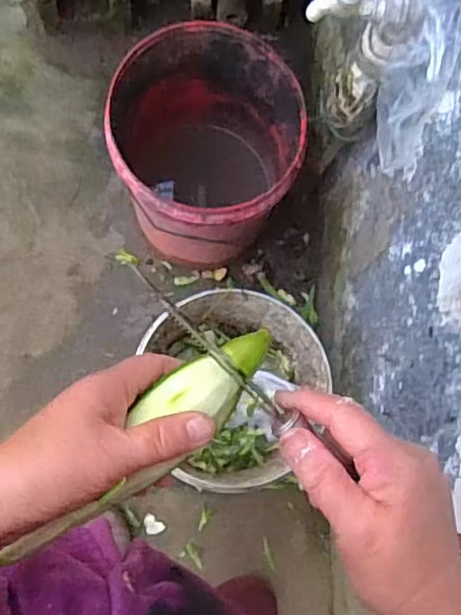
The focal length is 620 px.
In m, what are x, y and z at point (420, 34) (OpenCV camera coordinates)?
(0.223, -0.318, 0.776)

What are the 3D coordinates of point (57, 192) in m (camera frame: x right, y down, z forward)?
(-0.363, -0.237, 1.319)

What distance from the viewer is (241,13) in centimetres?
134.5

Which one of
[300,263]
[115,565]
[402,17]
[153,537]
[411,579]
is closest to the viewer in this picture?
[411,579]

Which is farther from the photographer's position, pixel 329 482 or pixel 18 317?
pixel 18 317

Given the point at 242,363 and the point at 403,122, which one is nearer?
the point at 242,363

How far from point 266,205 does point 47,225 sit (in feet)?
1.750

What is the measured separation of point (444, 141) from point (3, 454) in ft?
2.269

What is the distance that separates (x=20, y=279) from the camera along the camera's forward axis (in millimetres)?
1262

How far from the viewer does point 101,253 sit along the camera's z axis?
1.283 metres

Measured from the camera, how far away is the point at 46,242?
50.55 inches

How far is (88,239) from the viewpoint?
1290 millimetres

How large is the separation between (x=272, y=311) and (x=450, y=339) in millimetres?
325

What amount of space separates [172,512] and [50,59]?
97.8cm

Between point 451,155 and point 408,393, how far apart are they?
0.315m

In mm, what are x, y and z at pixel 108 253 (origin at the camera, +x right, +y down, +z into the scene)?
(-252, -108, 1285)

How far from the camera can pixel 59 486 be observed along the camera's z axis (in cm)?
29.0

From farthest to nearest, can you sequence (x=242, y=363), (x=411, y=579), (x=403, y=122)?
(x=403, y=122), (x=242, y=363), (x=411, y=579)

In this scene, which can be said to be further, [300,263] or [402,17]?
[300,263]

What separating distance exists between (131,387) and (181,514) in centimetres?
94.8

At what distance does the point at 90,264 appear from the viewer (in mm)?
1270

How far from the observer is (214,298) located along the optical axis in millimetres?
1007

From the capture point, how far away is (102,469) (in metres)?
0.297
